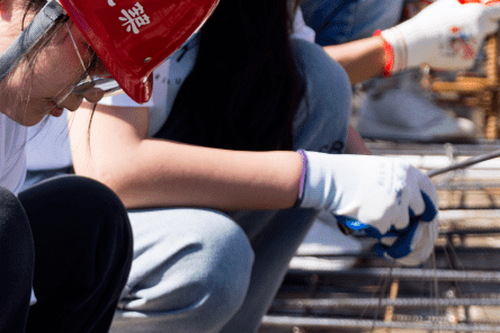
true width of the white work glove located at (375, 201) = 0.1 meters
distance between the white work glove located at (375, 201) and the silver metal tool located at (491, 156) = 0.3 meters
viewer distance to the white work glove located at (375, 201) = 1.6 meters
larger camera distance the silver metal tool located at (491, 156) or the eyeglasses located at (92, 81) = the silver metal tool
